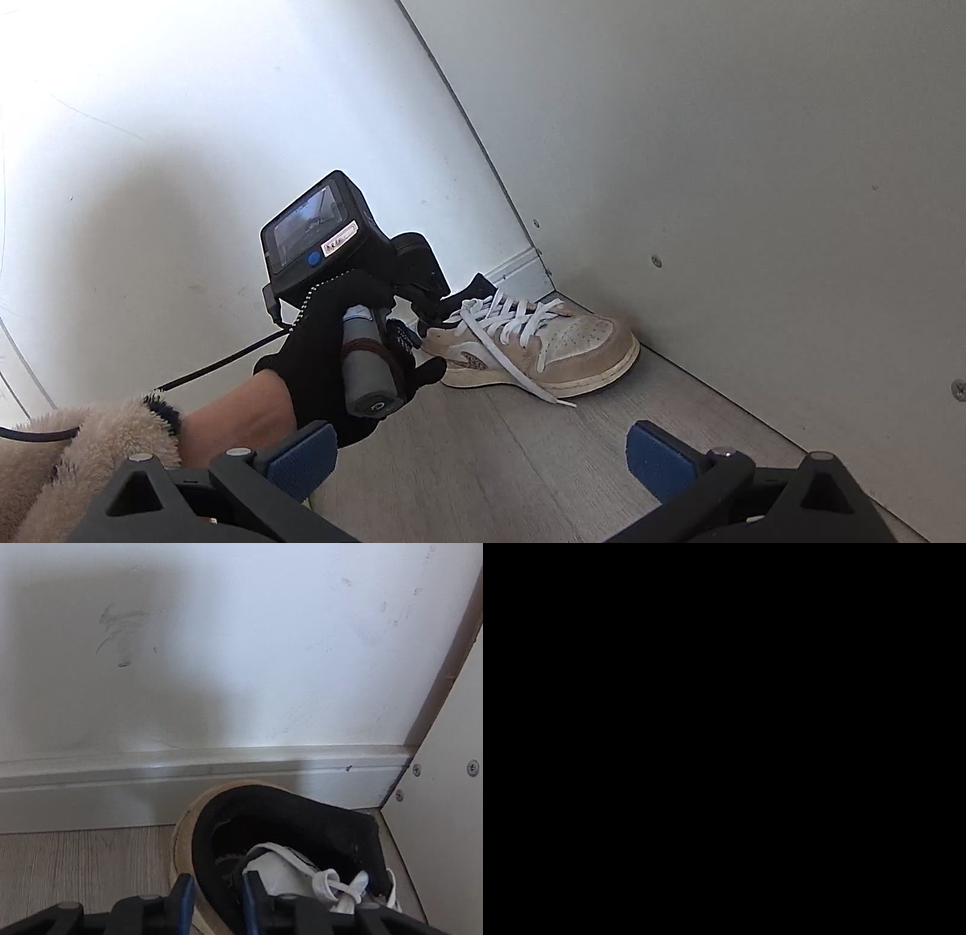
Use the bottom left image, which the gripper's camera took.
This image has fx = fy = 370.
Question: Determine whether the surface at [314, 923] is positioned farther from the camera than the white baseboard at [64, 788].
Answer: No.

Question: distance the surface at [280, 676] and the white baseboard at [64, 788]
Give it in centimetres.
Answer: Approx. 16.1 centimetres.

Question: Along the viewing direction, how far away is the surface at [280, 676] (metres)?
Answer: Approx. 0.233 metres.

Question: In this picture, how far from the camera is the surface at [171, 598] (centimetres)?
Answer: Approx. 18.7 centimetres.

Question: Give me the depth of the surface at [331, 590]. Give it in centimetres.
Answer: Approx. 20.0 centimetres.

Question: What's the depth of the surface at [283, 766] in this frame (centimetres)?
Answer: Approx. 26.4 centimetres.

